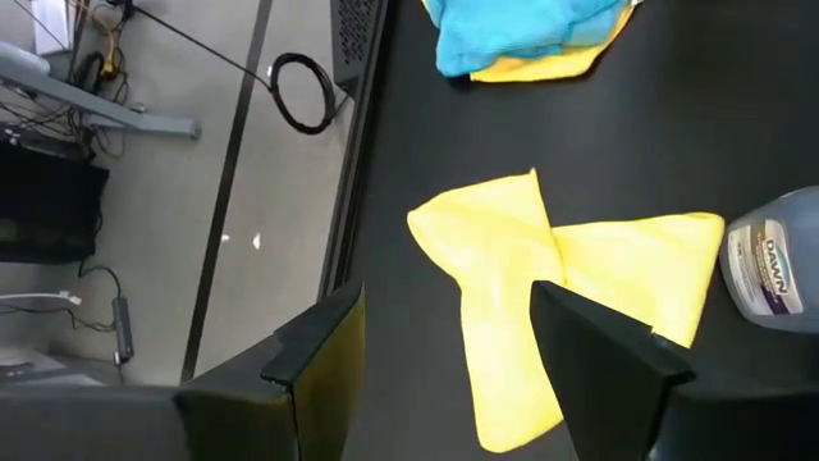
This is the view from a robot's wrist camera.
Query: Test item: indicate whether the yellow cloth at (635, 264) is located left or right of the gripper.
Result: That's right.
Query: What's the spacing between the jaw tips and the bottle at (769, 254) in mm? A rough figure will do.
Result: It measures 270 millimeters.
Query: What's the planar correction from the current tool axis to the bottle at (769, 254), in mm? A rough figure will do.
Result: The in-plane displacement from the gripper axis to the bottle at (769, 254) amounts to 220 millimeters to the right and 47 millimeters down.
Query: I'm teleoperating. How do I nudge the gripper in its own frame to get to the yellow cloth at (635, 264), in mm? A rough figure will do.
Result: Shift 184 millimeters to the right, 92 millimeters down and 235 millimeters forward.
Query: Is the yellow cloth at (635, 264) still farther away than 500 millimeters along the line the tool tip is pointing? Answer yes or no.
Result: no
